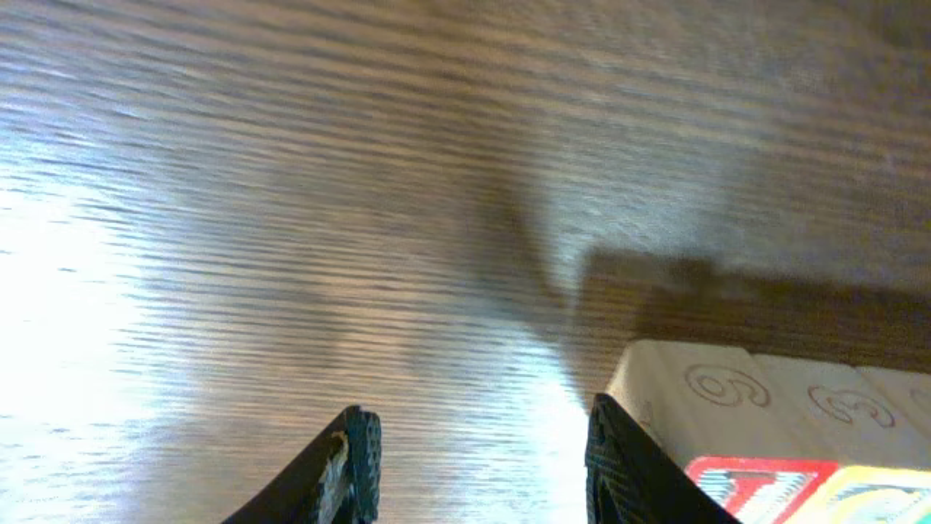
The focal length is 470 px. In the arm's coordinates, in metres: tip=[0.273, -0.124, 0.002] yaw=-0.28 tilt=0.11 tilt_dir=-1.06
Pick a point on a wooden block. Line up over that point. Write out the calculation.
Wooden block: pixel (904, 386)
Spot straight below the gripper: (458, 377)
Error right in the image ~ 0.109 m
Error up in the image ~ -0.006 m
Image right, in the arm's axes = (cos(yaw), sin(yaw)) = (cos(-0.28), sin(-0.28)) = (0.961, -0.276)
Image up, in the arm's axes = (-sin(yaw), cos(yaw)) = (0.276, 0.961)
Move = error right * image right + error up * image up = 0.109 * (0.961, -0.276) + (-0.006) * (0.276, 0.961) = (0.103, -0.036) m
Target = tip + move = (0.273, -0.124) + (0.103, -0.036) = (0.376, -0.160) m
Length of the move = sqrt(0.103**2 + (-0.036)**2) = 0.109 m
Lined up to begin with (within 0.02 m)? 0.109 >= 0.02, so no
